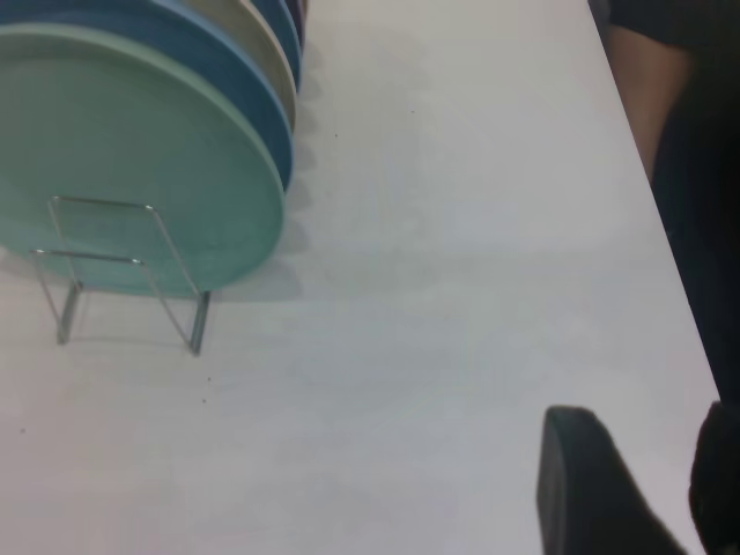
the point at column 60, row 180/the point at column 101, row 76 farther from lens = the point at column 60, row 180
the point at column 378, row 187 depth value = 53.7 cm
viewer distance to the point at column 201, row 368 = 45.2 cm
